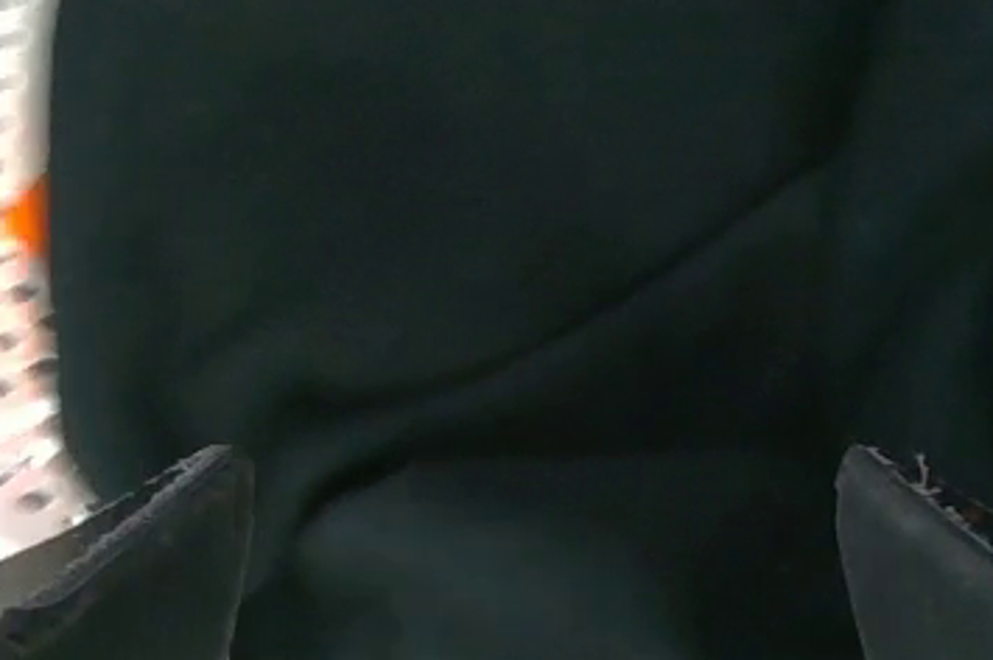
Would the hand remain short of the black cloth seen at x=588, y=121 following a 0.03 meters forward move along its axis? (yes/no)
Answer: Yes.
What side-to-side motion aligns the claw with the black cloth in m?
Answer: 0.008 meters to the right.
